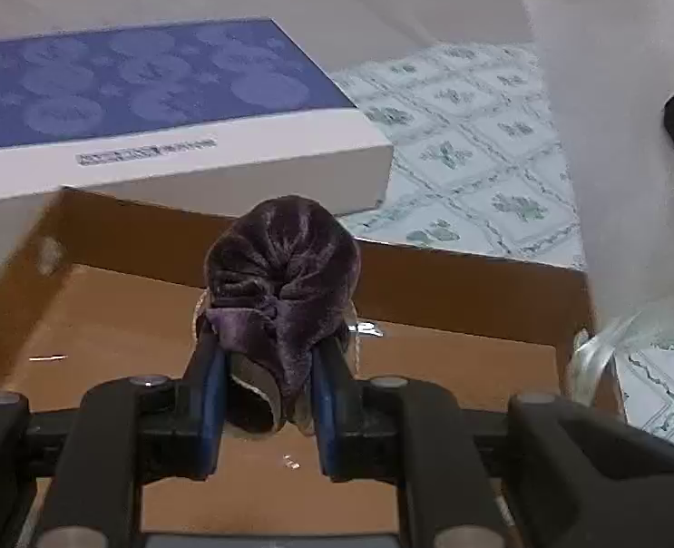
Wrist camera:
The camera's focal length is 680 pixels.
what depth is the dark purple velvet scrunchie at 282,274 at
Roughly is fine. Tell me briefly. The z-distance from the camera to the dark purple velvet scrunchie at 282,274 is 16 cm.
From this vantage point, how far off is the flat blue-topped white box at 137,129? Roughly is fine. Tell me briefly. The distance from the camera to the flat blue-topped white box at 137,129 is 47 cm.
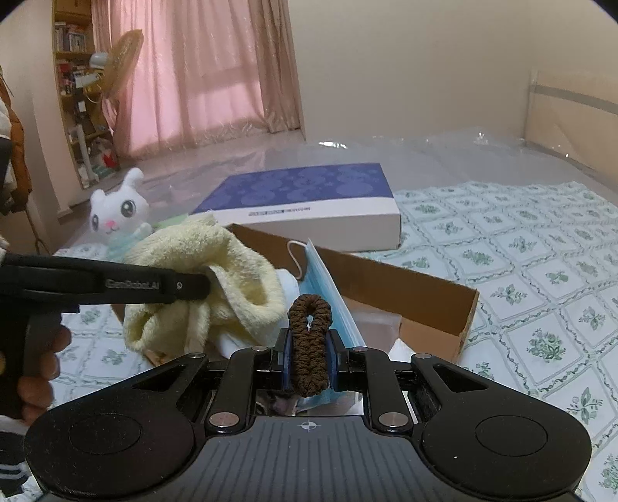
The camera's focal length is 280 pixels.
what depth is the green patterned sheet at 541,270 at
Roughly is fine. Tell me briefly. The z-distance from the camera to the green patterned sheet at 541,270 is 31 cm.
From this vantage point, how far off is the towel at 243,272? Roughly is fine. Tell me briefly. The distance from the camera to the towel at 243,272 is 21 cm.
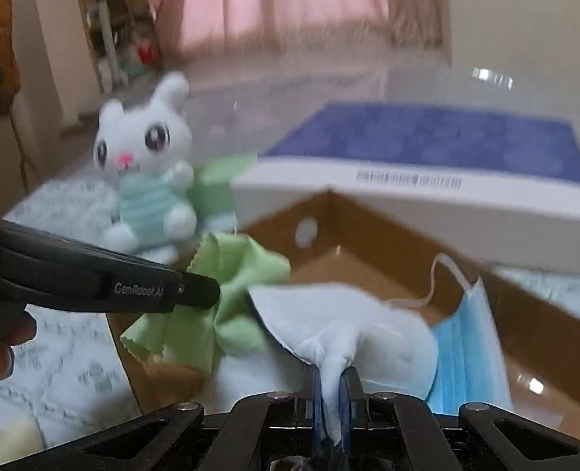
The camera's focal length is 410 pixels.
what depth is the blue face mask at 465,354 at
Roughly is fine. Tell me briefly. The z-distance from the camera to the blue face mask at 465,354 is 22 cm.
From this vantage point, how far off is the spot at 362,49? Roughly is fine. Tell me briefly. The distance from the camera to the spot at 362,49 is 161 cm.
